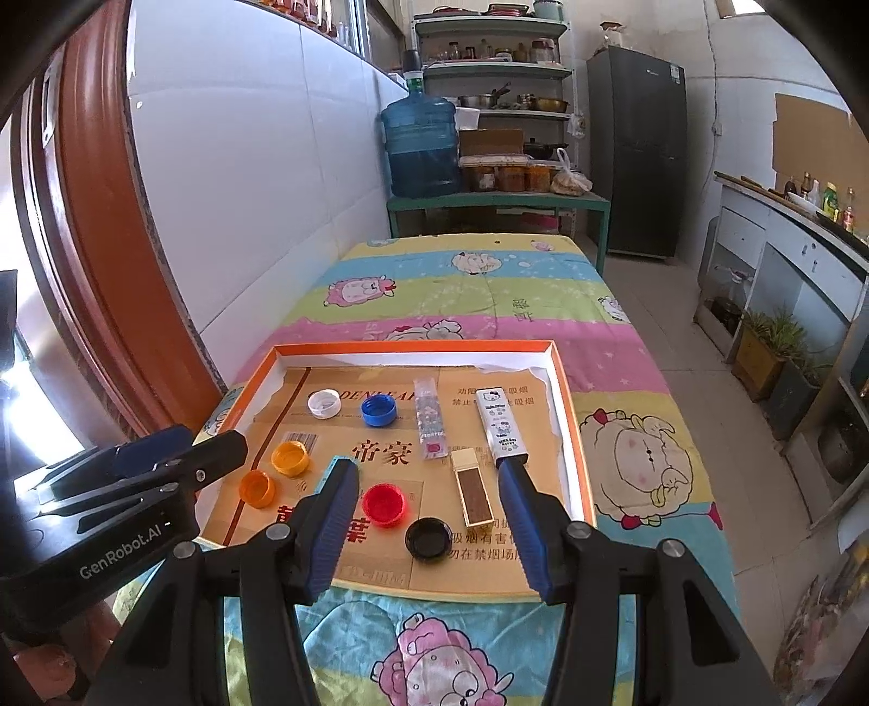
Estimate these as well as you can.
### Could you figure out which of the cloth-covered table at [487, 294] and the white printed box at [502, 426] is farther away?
That's the cloth-covered table.

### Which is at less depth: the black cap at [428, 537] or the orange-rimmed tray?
The black cap is the nearer one.

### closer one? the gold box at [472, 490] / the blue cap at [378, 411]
The nearer one is the gold box.

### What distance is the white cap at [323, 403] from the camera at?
Around 0.299 m.

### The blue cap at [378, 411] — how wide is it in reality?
I'd say 0.032 m.

